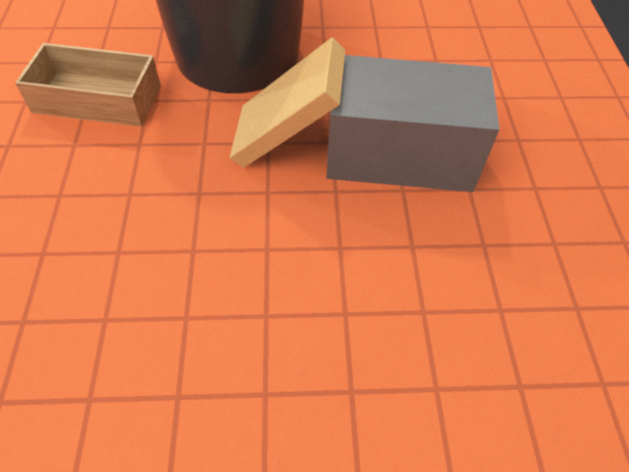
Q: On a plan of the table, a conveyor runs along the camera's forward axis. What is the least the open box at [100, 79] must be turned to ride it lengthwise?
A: ~84 degrees
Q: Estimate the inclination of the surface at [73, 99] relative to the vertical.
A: ~0 degrees
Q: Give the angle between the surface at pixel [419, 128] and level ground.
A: ~90 degrees
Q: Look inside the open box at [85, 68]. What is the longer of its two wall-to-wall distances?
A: ~6.3 cm
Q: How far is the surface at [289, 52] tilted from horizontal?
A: ~84 degrees
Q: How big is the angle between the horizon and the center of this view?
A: ~55 degrees
